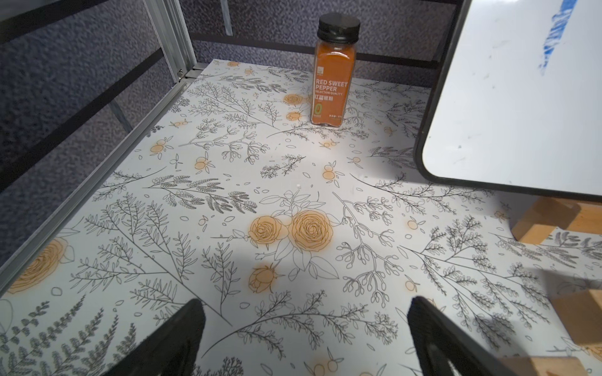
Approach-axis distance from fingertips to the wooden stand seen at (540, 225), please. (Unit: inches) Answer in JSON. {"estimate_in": 3.4}
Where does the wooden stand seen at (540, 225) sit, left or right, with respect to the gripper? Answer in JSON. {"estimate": "right"}
